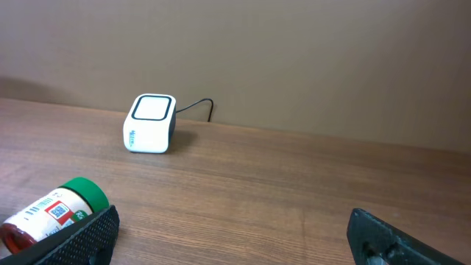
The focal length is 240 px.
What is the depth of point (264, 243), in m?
0.31
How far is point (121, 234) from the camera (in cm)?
30.4
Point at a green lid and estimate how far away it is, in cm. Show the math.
Location: (81, 185)
Opposite edges: (82, 198), (93, 182)
Size in the image = sqrt((93 - 82)^2 + (198 - 182)^2) = 19 px
True size: about 2.2 cm
Depth = focal length * true size / size in the image = 240 * 2.2 / 19 = 27.8 cm
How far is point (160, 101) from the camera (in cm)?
51.8
